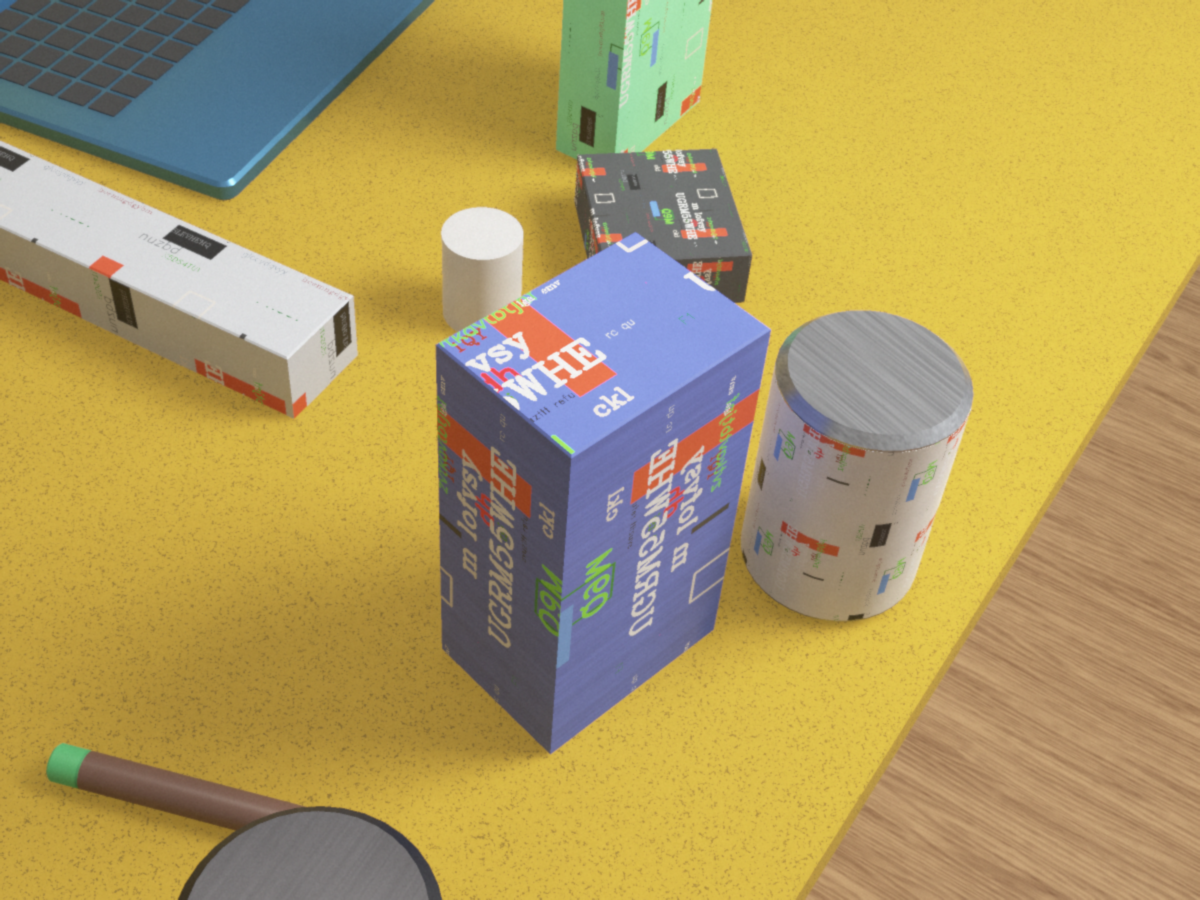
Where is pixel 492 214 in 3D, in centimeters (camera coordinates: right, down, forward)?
(-5.0, -10.9, 73.0)

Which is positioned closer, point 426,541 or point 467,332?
point 467,332

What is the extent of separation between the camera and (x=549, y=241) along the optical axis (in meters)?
0.794

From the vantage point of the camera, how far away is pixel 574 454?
0.470 meters

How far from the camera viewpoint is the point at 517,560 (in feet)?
1.741

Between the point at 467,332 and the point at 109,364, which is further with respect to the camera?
the point at 109,364

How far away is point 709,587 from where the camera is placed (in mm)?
605

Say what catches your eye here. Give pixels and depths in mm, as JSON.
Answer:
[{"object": "box", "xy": [666, 211], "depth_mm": 765}, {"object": "cylinder", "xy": [480, 264], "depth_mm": 710}]

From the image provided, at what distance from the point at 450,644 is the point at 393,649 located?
2.5cm

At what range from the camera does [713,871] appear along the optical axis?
1.845 ft

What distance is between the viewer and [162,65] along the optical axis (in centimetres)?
85.4

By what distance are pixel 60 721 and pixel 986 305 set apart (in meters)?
0.471

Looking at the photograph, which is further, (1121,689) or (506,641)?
(1121,689)

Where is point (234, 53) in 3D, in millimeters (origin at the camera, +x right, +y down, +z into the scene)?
(-201, -218, 868)

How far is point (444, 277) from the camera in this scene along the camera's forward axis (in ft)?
2.396

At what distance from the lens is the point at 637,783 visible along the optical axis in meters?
0.585

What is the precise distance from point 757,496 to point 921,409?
0.271 feet

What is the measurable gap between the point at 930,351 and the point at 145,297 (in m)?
0.342
